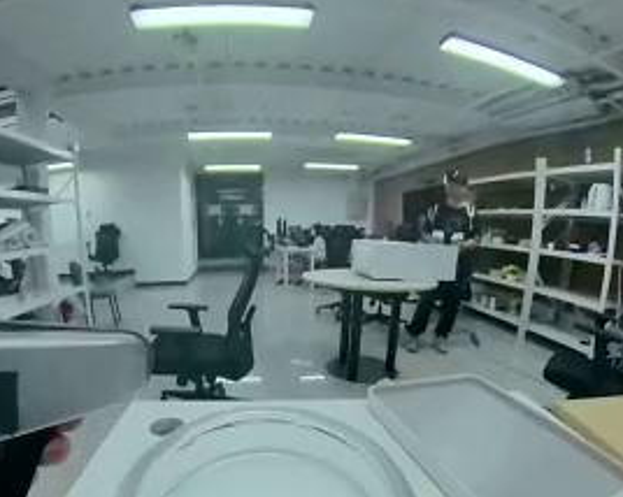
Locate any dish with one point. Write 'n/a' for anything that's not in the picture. 496,449
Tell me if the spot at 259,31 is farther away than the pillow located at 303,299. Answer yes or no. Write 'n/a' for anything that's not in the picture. n/a
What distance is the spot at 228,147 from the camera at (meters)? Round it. roughly 6.5 m
